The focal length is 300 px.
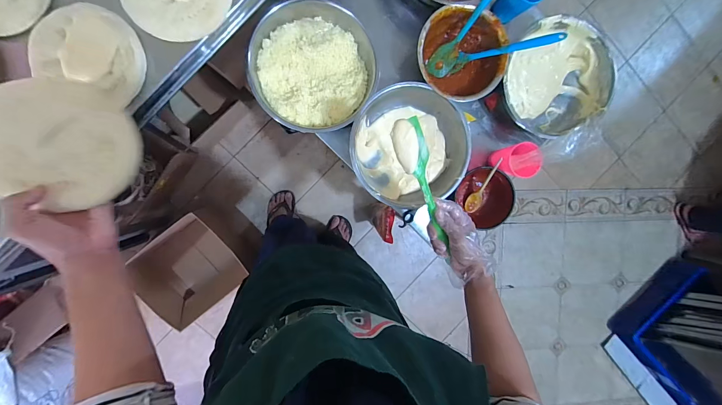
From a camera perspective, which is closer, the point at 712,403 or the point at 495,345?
the point at 495,345

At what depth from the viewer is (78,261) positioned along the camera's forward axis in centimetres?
33.2

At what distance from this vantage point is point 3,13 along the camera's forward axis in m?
0.41

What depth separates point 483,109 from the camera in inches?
29.56

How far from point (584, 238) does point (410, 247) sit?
87.0cm

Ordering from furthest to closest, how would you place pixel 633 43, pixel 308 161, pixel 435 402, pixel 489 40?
pixel 633 43 > pixel 308 161 > pixel 489 40 > pixel 435 402

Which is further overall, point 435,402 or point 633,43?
point 633,43

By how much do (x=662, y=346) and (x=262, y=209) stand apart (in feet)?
6.47

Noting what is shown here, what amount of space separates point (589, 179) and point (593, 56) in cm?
92.1

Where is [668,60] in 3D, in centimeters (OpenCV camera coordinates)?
(150.5, -69.8, 149.3)

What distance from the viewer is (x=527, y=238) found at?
1.41m

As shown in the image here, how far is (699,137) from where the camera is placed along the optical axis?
61.88 inches

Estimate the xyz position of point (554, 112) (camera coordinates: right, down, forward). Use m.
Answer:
(0.485, -0.225, 0.762)

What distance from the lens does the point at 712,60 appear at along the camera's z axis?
1.52m

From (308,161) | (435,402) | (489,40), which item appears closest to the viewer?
(435,402)

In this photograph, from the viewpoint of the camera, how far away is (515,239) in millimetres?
1411

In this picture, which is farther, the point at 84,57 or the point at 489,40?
the point at 489,40

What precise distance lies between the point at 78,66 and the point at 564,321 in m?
1.93

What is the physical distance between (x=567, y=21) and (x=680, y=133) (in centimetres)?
139.4

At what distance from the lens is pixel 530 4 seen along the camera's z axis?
0.64 m

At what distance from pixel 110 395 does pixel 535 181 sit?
60.41 inches

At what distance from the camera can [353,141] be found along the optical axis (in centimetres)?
64.0

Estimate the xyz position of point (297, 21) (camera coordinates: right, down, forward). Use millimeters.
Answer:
(-135, -384, 646)
